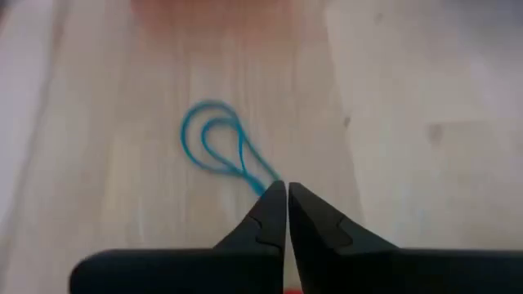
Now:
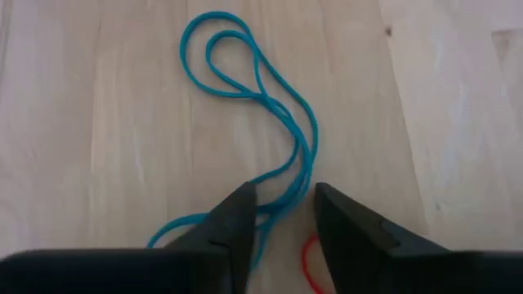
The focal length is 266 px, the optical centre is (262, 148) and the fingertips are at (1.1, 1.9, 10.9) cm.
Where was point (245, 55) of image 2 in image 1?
[232, 137]
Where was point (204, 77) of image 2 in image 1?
[199, 154]
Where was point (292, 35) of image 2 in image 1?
[270, 123]
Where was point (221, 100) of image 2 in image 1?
[210, 174]
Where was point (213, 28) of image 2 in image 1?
[208, 113]
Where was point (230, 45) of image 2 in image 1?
[221, 129]
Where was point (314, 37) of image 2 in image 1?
[287, 126]
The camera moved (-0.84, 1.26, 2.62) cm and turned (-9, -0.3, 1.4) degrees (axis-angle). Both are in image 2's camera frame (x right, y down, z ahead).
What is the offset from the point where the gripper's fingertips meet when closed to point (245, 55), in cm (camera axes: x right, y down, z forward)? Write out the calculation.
In image 1: (232, 137)
Lens distortion: small
Corrected for the turn = (232, 137) rotated by (9, 0.3, -1.4) degrees = (232, 95)
Parallax in y = 95 − 55 = 40 px
Pixels from centre = 95 − 148 = -53 px
Depth = (focal length × move down − pixels from centre × move ahead) / parallax = (266 × 1.26 − (-53) × 2.62) / 40 = (335.16 − (-138.86)) / 40 = 474.02 / 40 = 11.9 cm
Right of the camera = (x − centre x) × depth / focal length = (245 − 262) × 11.9 / 266 = -0.8 cm
Down from the camera = (y − centre y) × depth / focal length = (55 − 148) × 11.9 / 266 = -4.2 cm
Offset = (right, down, depth) − fingertips = (-0.8, -4.2, 11.9) − (1.1, 1.9, 10.9) = (-1.9, -6.1, 1.0) cm
Between the fingers? no
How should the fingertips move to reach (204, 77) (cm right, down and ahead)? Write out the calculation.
In image 1: (199, 154)
Lens distortion: small
Corrected for the turn = (199, 154) rotated by (9, 0.3, -1.4) degrees = (200, 114)
Parallax in y = 114 − 77 = 37 px
Pixels from centre = 114 − 148 = -34 px
Depth = (focal length × move down − pixels from centre × move ahead) / parallax = (266 × 1.26 − (-34) × 2.62) / 37 = (335.16 − (-89.08)) / 37 = 424.24 / 37 = 11.5 cm
Right of the camera = (x − centre x) × depth / focal length = (204 − 262) × 11.5 / 266 = -2.5 cm
Down from the camera = (y − centre y) × depth / focal length = (77 − 148) × 11.5 / 266 = -3.1 cm
Offset = (right, down, depth) − fingertips = (-2.5, -3.1, 11.5) − (1.1, 1.9, 10.9) = (-3.6, -5.0, 0.6) cm
Between the fingers? no
